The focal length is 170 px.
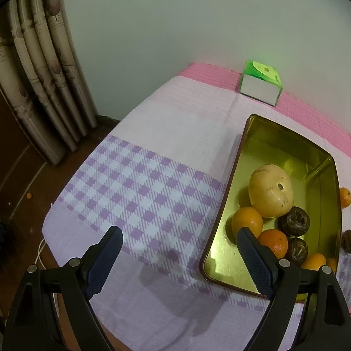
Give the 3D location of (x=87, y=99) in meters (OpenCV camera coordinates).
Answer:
(-0.527, -0.463, 0.827)

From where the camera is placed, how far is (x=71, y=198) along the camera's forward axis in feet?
0.668

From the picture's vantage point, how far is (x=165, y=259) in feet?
0.550

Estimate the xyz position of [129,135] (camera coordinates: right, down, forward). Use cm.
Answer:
(-7.7, -6.7, 26.2)

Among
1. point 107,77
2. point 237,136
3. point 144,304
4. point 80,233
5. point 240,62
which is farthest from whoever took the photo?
point 107,77

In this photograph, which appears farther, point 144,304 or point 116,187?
point 116,187

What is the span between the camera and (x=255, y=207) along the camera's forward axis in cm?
16.9

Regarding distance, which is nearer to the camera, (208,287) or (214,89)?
(208,287)

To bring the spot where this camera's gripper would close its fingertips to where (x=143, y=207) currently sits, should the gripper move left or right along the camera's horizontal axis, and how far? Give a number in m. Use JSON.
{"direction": "left", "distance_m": 0.042}

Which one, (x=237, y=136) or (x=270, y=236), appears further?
(x=237, y=136)

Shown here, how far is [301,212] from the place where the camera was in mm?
164

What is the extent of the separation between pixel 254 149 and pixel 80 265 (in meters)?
0.269

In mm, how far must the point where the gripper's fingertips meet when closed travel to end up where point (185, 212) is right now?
67

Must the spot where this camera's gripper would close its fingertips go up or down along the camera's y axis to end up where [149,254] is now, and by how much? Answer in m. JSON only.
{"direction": "down", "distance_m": 0.048}

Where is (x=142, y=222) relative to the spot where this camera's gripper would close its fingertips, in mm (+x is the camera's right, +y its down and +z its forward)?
(-42, 15, 61)

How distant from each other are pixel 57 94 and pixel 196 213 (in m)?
0.916

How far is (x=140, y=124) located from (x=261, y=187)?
0.705ft

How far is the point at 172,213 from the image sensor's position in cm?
19.5

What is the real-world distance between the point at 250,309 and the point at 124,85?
2.787 ft

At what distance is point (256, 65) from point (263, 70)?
2.8 centimetres

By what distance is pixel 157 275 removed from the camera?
0.159 m

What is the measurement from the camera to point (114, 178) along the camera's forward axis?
0.724ft

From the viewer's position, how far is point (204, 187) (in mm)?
213

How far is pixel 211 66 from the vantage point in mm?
420

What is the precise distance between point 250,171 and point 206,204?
86 millimetres

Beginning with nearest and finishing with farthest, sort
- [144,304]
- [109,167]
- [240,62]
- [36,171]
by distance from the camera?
[144,304]
[109,167]
[240,62]
[36,171]

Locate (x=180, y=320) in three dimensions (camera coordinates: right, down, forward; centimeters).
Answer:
(0.5, 15.9, 13.1)
